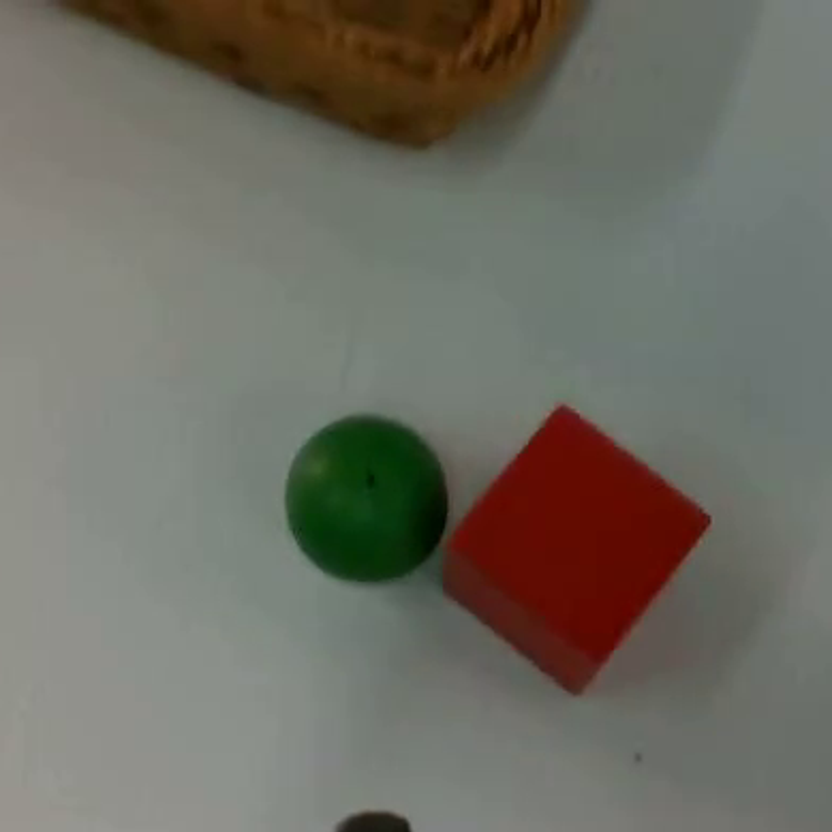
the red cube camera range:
32.5 cm
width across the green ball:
4.3 cm
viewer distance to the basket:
33.4 cm
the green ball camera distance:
33.3 cm
